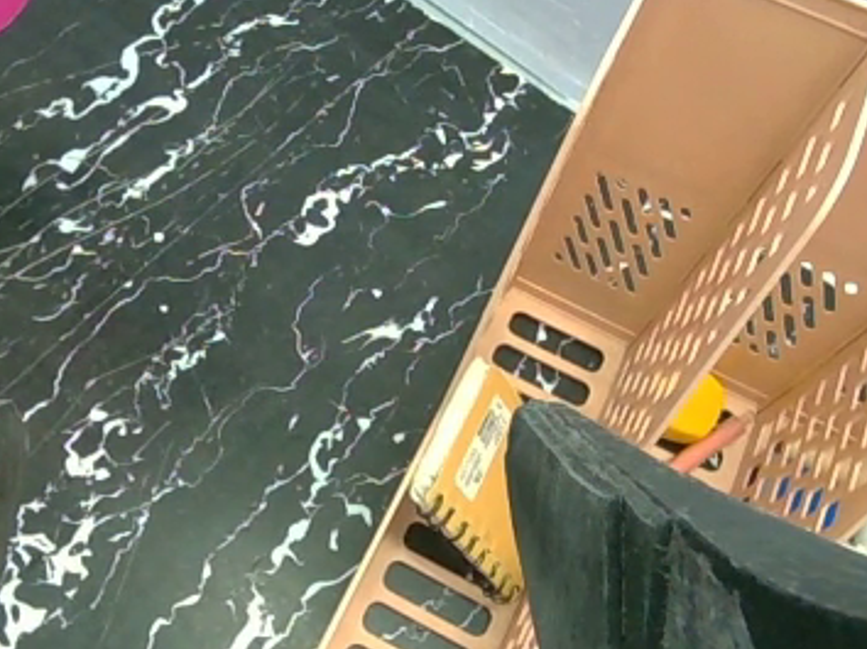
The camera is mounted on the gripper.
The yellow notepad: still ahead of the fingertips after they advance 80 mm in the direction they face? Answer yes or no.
Yes.
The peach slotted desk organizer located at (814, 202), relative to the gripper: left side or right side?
Right.
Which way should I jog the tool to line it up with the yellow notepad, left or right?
Right.
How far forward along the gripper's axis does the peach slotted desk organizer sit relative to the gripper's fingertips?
140 mm.
